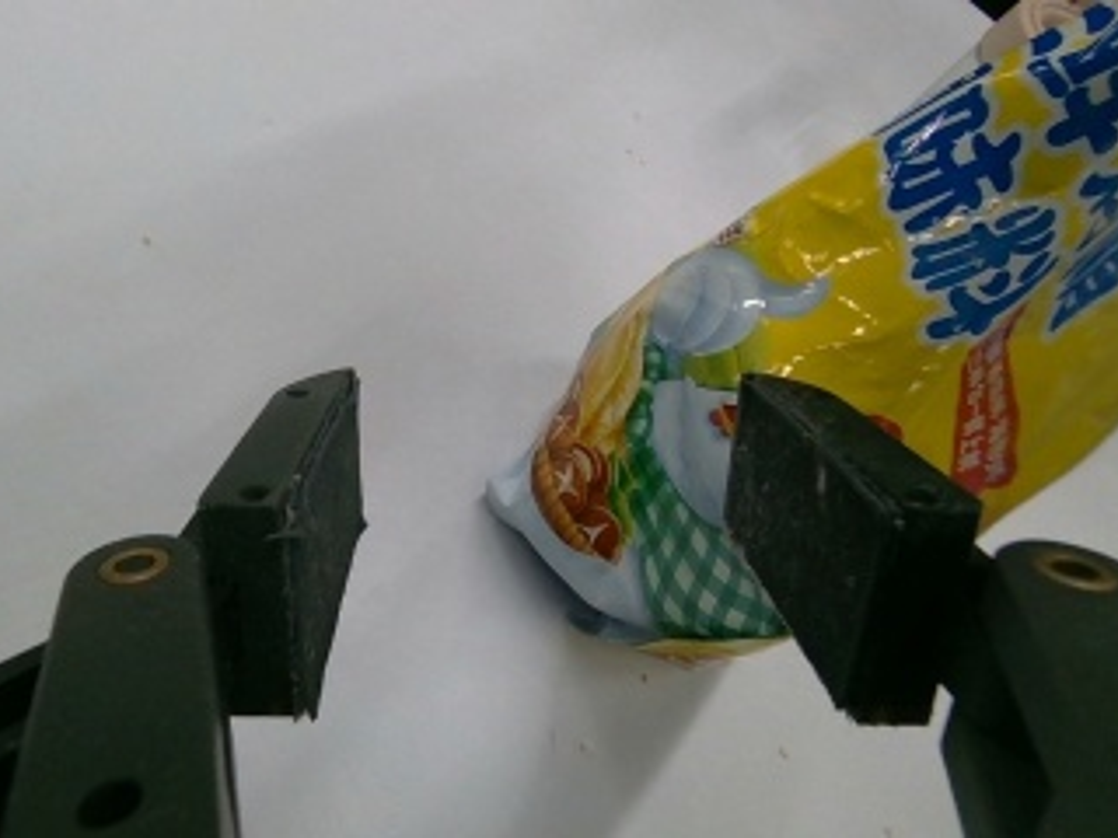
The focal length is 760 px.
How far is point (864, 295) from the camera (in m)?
0.136
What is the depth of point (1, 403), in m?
0.170
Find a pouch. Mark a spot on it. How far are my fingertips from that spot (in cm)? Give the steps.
Where the fingertips would meet: at (539, 432), depth ≈ 11.2 cm
Pouch: at (854, 315), depth ≈ 13.6 cm
Ahead = object depth − fingertip depth = 13.6 − 11.2 = 2.4 cm
Right of the fingertips ≈ 5.9 cm
Down from the fingertips ≈ -2.1 cm
Straight-line distance = √(ahead² + right² + down²) = √(2.4² + 5.9² + (-2.1)²) = 6.7 cm
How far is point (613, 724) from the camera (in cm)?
18.8
